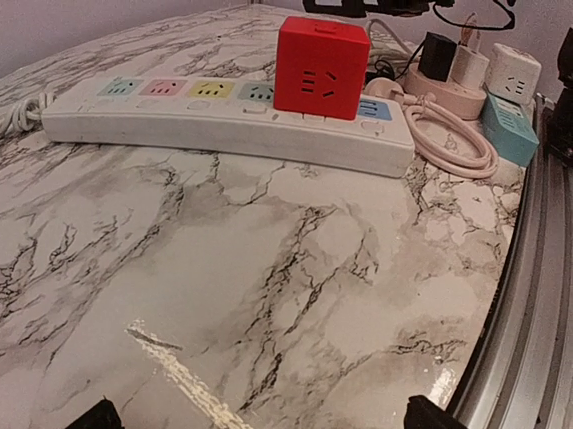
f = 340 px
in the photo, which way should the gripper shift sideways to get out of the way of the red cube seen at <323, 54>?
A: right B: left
B
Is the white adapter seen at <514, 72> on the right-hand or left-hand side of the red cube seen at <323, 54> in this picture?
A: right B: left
A
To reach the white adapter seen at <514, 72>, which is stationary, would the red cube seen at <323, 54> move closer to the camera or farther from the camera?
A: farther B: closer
A
